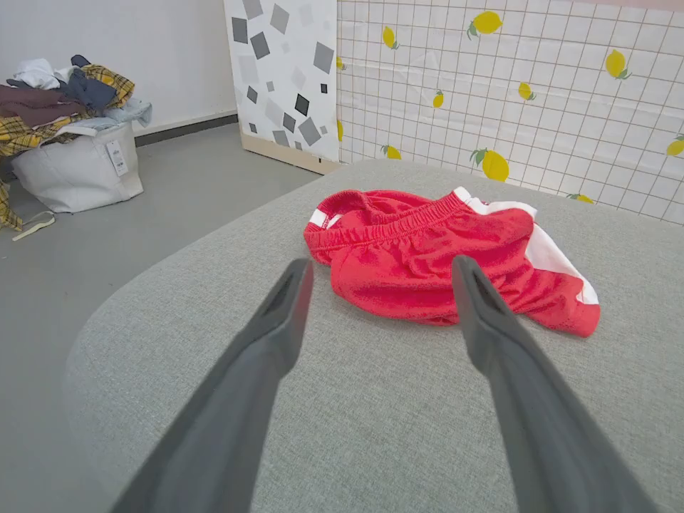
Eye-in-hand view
**What's the distance to the surface at (x=672, y=246) from the camera position (mm)? Return JSON.**
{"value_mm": 337}

**What's the distance to the surface at (x=375, y=218) from the camera position (mm)? Return JSON.**
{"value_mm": 298}

**What's the distance to the surface at (x=447, y=49) from the camera position (mm)? Return JSON.**
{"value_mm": 840}

